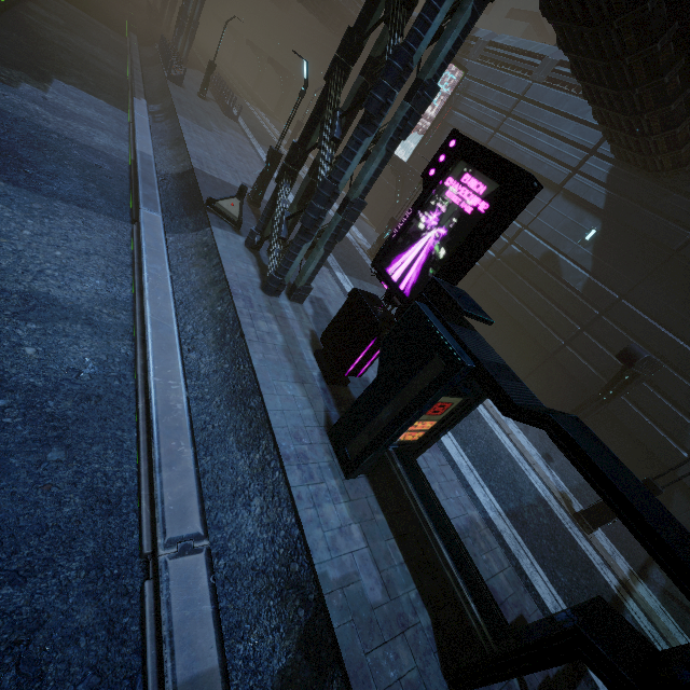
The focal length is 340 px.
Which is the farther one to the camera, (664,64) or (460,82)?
(460,82)

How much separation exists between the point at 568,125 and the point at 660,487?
17.1 meters

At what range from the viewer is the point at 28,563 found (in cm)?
441

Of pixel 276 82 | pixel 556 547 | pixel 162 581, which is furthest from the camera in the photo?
pixel 276 82

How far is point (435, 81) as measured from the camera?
789 centimetres

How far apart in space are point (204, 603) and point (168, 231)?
436 inches

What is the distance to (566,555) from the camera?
927 cm

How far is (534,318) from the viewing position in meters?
17.3

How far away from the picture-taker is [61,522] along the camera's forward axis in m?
4.88

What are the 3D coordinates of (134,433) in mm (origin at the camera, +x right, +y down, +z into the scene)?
(-3866, 1631, 6328)

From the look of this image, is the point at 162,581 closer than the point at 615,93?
Yes

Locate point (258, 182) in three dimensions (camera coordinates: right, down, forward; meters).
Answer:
(-3.72, -6.96, 14.80)

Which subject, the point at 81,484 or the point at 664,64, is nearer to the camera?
the point at 81,484

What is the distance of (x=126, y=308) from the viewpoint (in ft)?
27.5

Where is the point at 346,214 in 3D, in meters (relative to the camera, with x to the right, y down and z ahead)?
(0.04, -3.59, 9.45)

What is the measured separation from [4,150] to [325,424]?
12431 mm

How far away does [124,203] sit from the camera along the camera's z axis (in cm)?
1173

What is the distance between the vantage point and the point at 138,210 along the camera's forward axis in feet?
34.8

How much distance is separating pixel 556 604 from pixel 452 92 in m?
27.3

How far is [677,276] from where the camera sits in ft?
44.9

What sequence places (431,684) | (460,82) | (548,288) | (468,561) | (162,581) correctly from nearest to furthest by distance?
(162,581) < (431,684) < (468,561) < (548,288) < (460,82)

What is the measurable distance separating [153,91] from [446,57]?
24.0m

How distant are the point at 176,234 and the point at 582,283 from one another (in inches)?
680
